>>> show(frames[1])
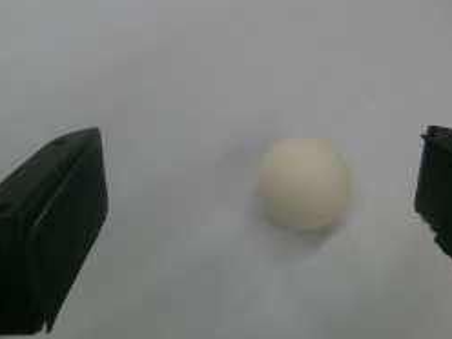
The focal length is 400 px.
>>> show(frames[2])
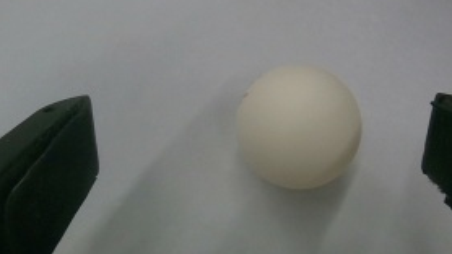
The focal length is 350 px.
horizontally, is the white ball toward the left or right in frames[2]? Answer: Right.
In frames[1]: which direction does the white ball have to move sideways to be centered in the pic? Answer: Left.
